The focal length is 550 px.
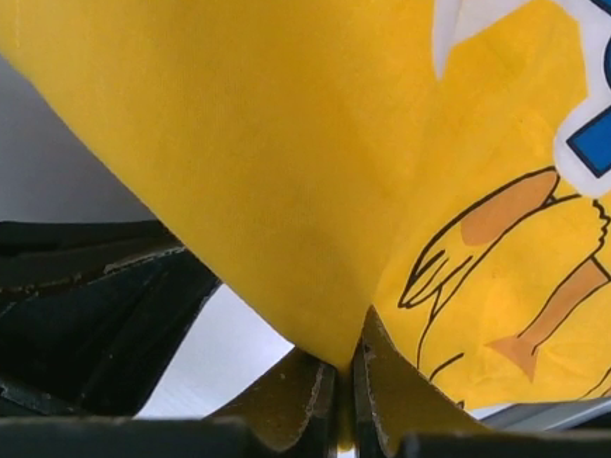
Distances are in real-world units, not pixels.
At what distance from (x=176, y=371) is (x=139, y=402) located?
0.245ft

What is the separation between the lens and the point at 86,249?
0.173 metres

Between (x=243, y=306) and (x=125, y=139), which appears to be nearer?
(x=125, y=139)

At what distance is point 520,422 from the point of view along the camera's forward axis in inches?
11.70

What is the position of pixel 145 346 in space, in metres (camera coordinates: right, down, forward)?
(-0.054, 0.040, 0.193)

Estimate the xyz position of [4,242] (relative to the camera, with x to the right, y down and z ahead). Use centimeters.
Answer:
(-8.4, 0.4, 16.3)

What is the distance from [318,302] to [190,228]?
3.2 centimetres

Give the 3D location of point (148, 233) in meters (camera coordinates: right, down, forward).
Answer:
(-0.052, 0.002, 0.188)

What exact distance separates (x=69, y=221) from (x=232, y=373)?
0.103m

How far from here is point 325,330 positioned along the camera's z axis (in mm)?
119

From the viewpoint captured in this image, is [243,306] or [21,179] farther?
[243,306]

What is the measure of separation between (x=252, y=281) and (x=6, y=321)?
0.081 meters

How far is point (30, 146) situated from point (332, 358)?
147 millimetres

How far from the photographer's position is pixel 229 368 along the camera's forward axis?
0.871ft

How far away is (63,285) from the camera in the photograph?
0.161 m

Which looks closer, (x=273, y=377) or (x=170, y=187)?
(x=273, y=377)

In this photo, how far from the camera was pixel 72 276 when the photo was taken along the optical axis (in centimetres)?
16.3

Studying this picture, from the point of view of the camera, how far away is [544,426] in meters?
0.298

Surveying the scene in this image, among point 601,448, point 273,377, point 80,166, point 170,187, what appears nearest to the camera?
point 601,448

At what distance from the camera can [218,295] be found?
238 mm

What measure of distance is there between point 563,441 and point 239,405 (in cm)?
5.8

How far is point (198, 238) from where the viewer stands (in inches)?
4.79

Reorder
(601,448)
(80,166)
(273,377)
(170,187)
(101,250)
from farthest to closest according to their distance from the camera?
1. (80,166)
2. (101,250)
3. (170,187)
4. (273,377)
5. (601,448)
